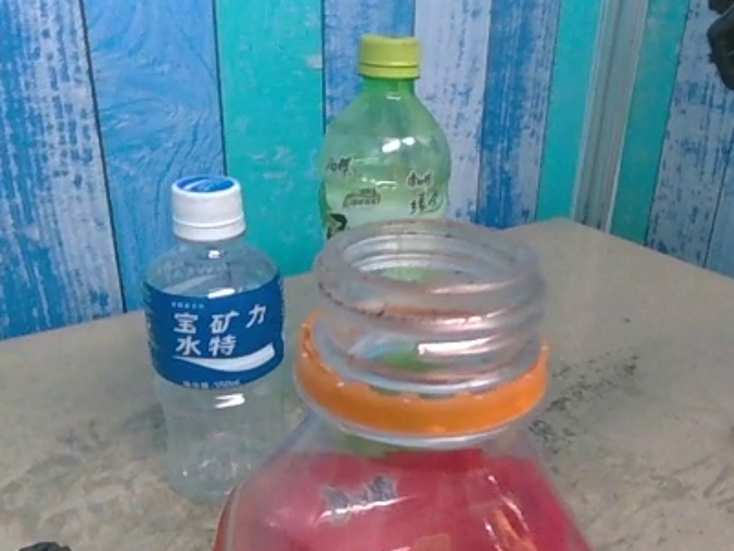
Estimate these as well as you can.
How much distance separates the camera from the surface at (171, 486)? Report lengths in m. Looks like 0.371 meters.
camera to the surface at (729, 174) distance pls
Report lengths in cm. Looks like 73.0 centimeters.
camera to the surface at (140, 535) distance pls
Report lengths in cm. I'd estimate 34.0 centimeters.
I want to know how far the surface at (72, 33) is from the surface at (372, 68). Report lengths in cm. Close to 27.2 centimeters.
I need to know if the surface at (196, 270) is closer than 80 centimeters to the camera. yep
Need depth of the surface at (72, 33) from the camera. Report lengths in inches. 20.2 inches.
